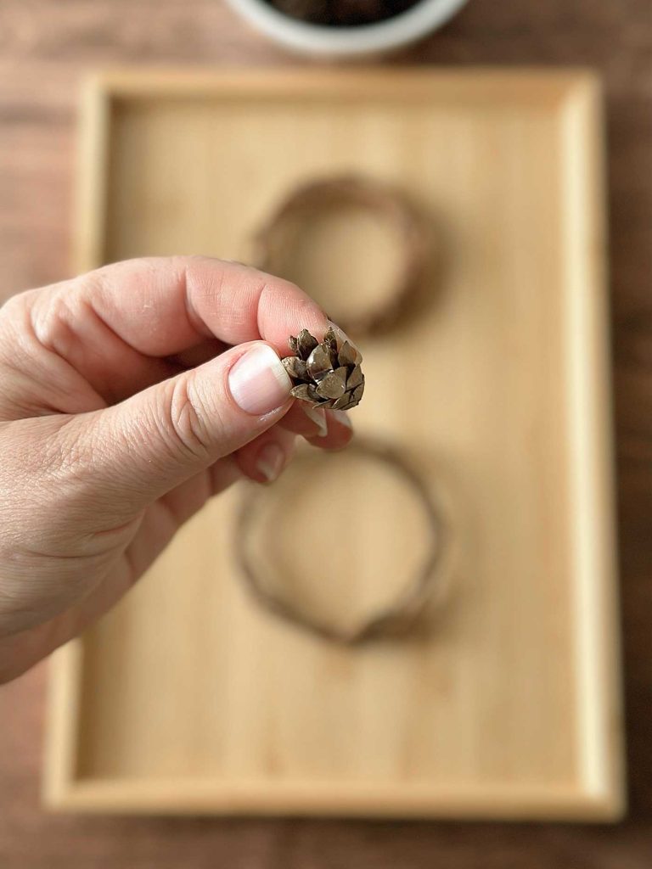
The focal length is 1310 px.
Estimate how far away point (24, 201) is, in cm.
55.2
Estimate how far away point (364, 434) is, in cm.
52.7
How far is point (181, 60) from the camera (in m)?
0.557
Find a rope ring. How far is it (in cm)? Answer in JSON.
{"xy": [377, 619], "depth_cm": 51.2}
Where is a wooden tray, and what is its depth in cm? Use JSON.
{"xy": [458, 417], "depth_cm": 53.2}
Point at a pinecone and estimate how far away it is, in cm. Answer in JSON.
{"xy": [325, 371], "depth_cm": 35.5}
